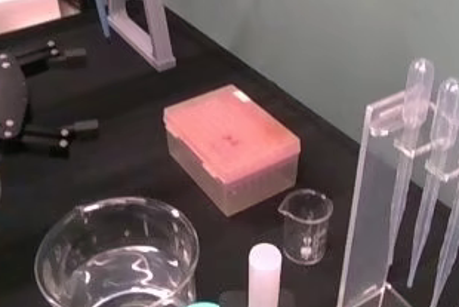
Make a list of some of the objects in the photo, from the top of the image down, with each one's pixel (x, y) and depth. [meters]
- clear plastic pipette: [415, 109], 0.323 m
- pink plastic box: [237, 153], 0.517 m
- small glass beaker: [307, 214], 0.484 m

